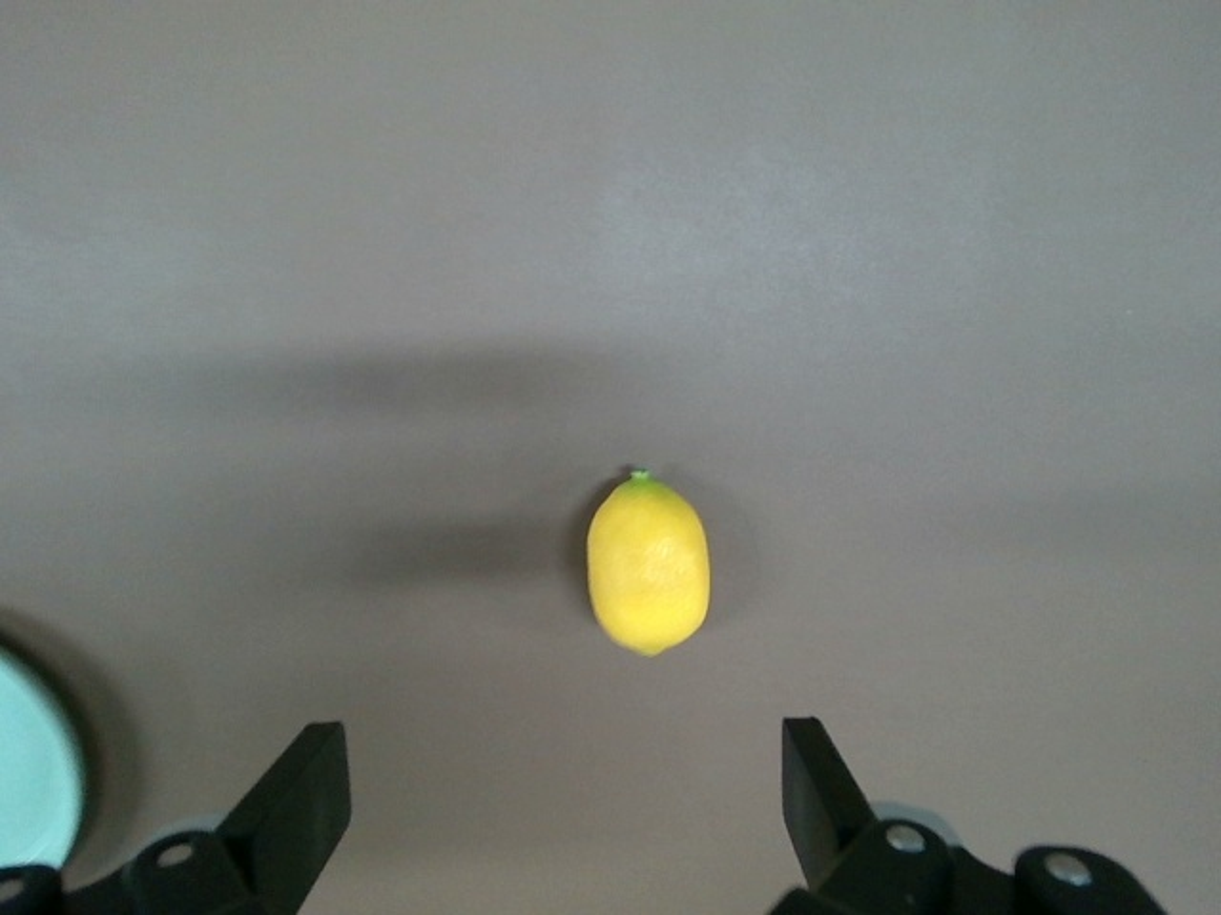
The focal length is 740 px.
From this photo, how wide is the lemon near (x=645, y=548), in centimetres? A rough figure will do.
6 cm
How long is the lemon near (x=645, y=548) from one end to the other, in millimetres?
90 mm
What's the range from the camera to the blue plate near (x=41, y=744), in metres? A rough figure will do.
0.41 m
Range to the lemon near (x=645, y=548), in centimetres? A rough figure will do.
35 cm
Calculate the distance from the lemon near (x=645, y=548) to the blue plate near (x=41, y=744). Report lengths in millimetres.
361 mm
